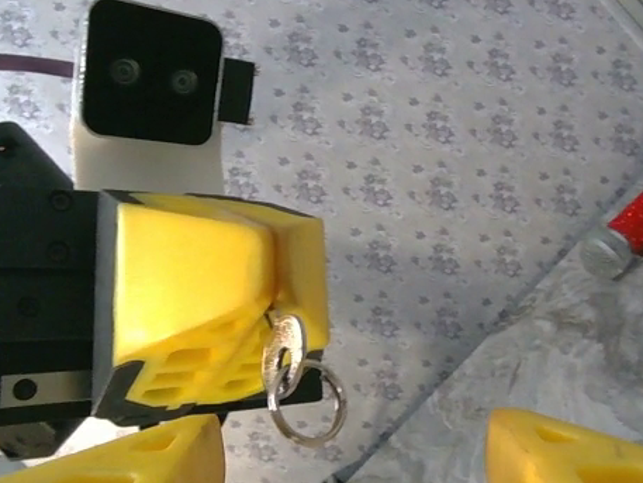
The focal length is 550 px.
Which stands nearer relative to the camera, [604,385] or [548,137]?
[604,385]

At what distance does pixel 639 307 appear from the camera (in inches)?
19.14

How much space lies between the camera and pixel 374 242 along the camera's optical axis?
27.38 inches

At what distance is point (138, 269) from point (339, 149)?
23.26 inches

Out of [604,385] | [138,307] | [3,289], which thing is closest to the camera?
[138,307]

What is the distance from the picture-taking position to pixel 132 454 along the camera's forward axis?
0.078 metres

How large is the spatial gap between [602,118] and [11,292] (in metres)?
0.728

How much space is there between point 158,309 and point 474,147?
2.110 ft

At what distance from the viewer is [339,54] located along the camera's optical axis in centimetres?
67.2

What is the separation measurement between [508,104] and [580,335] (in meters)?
0.313

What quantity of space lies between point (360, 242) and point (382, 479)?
0.278 metres

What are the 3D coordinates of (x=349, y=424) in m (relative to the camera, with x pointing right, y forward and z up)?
(0.037, 0.713, -0.236)

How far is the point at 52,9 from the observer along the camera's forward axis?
644mm

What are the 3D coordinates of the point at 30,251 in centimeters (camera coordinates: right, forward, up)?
(-8.2, 15.9, -0.3)

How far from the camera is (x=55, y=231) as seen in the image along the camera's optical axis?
161 mm

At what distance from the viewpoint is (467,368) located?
26.00 inches

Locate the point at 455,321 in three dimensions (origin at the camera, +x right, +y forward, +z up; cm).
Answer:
(17.4, 71.0, -10.4)

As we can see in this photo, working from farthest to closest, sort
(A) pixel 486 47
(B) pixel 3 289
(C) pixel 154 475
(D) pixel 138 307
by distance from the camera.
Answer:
(A) pixel 486 47 > (B) pixel 3 289 > (D) pixel 138 307 > (C) pixel 154 475

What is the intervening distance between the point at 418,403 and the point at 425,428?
0.280ft

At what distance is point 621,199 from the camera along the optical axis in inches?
26.29

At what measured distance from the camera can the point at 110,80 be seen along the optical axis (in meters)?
0.165

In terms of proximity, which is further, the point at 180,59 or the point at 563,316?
the point at 563,316

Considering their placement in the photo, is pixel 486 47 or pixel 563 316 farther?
pixel 486 47
